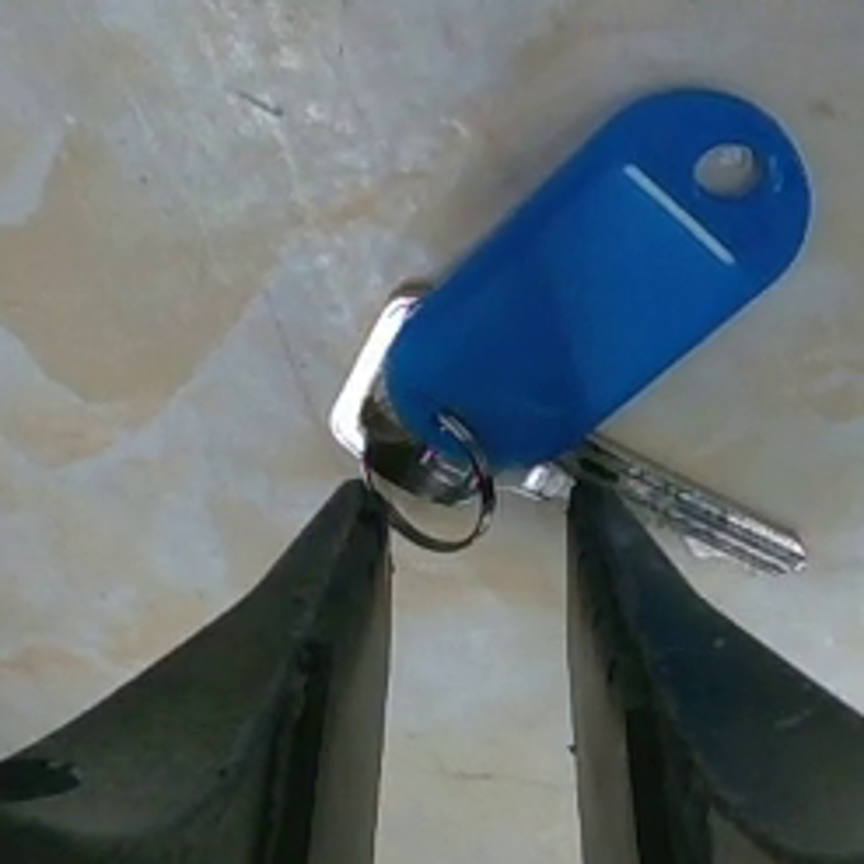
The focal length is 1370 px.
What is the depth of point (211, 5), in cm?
12.7
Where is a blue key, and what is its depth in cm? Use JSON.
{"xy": [676, 215], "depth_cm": 12.6}
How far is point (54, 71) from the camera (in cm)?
13.4
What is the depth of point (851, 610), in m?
0.15
